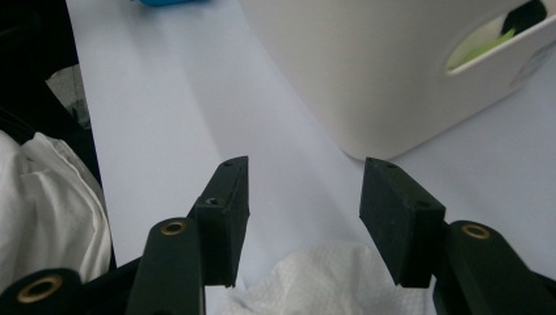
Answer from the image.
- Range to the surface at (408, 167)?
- 0.216 meters
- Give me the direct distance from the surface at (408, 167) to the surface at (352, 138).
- 0.056 meters
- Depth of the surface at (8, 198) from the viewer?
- 0.305 meters
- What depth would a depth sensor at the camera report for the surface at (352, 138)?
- 0.196 meters
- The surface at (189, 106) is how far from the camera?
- 0.298 meters
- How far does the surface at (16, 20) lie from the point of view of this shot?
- 0.407 meters
